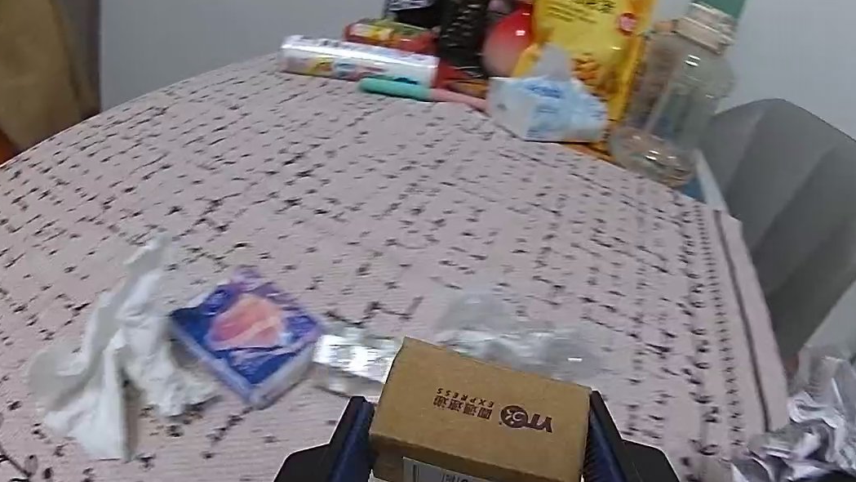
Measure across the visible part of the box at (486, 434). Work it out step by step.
Actual size ≈ 4.6 cm
Edges: (376, 403), (583, 461)
Size in the image = √((583 - 376)² + (461 - 403)²) = 215 px
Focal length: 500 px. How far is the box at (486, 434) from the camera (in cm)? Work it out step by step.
Depth = focal length · actual size / size in the image = 500 · 4.6 / 215 = 10.7 cm
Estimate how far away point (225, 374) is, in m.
0.21
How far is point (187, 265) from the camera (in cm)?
27.4
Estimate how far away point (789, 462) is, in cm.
14.4
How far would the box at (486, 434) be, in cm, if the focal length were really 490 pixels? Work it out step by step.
Depth = focal length · actual size / size in the image = 490 · 4.6 / 215 = 10.5 cm
